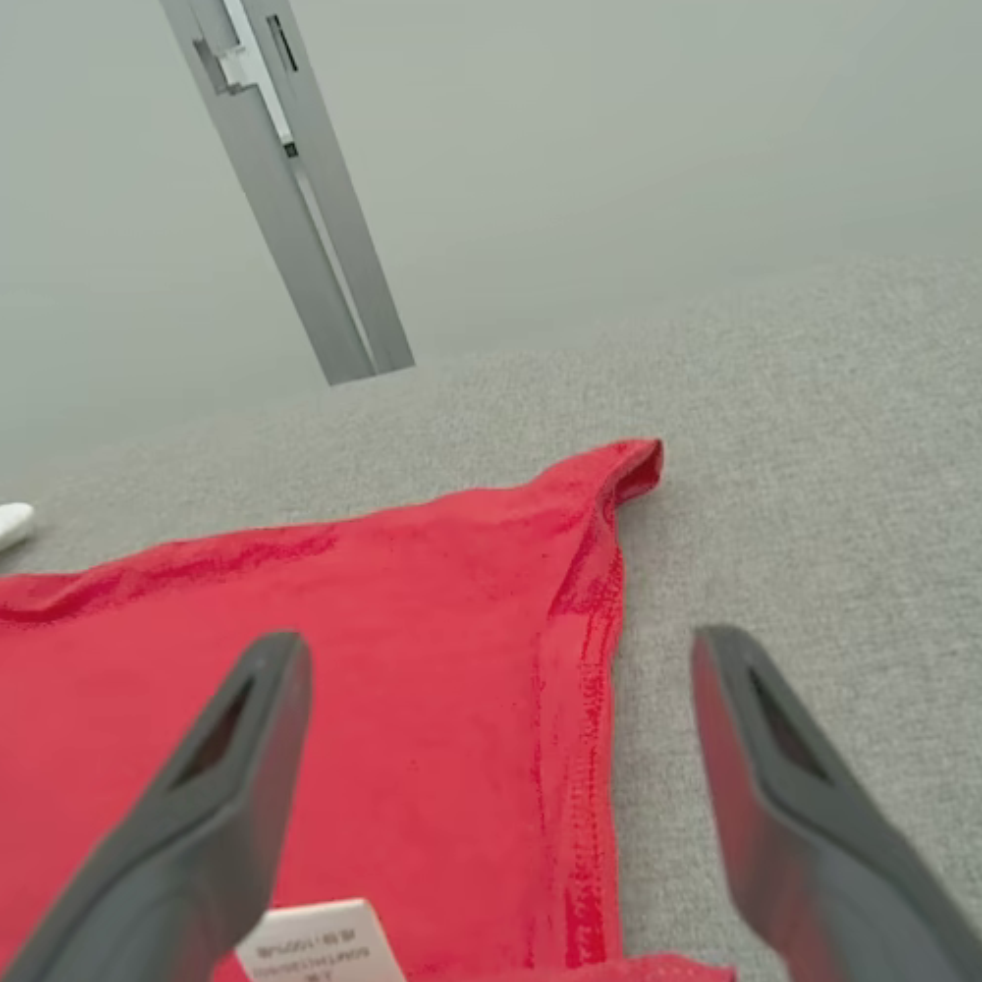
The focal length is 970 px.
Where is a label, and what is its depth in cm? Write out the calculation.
Location: (330, 963)
Edges: (248, 977), (394, 956)
Span in the image = sqrt((394 - 248)^2 + (977 - 956)^2) = 148 px
True span ≈ 2.6 cm
Distance from the camera = focal length * true span / span in the image = 970 * 2.6 / 148 = 17.0 cm
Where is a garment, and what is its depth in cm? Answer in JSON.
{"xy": [95, 743], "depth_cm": 28.3}
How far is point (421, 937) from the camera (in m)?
0.206
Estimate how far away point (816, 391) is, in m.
0.332
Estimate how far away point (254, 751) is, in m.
0.090
